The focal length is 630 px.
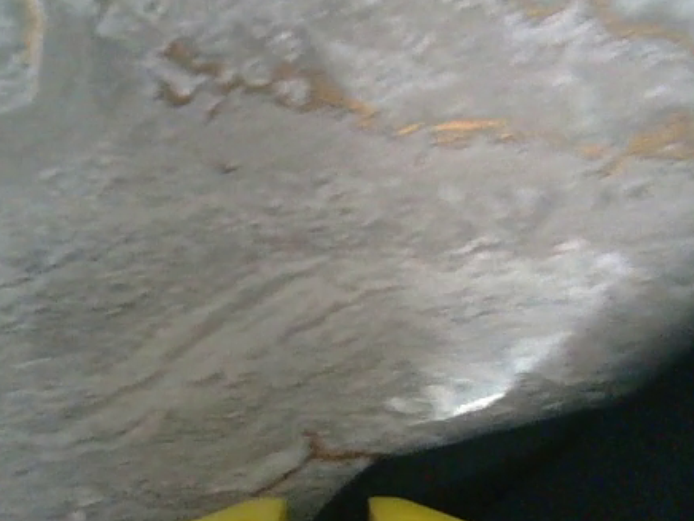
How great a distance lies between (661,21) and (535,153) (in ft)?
0.070

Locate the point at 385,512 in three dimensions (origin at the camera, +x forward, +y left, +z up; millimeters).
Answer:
(81, -5, -33)

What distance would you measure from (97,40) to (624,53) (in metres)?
0.063

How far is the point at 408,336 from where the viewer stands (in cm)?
8.6

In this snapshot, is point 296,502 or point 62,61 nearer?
point 62,61

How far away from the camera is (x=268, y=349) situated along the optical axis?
82 millimetres

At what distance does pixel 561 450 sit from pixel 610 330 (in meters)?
0.019

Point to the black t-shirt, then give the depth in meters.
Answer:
(693, 472), 0.086 meters

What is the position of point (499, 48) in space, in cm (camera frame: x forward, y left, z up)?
(7.7, -1.8, 2.5)

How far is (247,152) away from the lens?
7.5cm

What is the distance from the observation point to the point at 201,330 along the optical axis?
8.0 centimetres

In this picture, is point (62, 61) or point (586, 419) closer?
point (62, 61)

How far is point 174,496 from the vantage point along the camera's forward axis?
8.6 cm

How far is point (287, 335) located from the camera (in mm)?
82

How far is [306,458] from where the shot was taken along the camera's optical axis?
0.088 m

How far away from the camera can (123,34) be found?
0.224 ft

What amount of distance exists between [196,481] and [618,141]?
0.240ft
